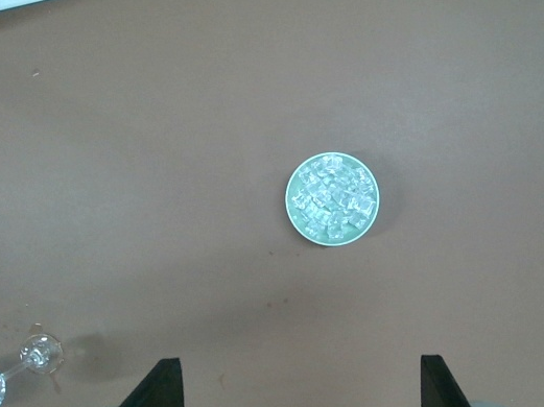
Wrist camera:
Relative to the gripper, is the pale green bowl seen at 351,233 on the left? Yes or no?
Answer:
no
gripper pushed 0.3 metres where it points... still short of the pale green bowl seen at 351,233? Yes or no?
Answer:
yes
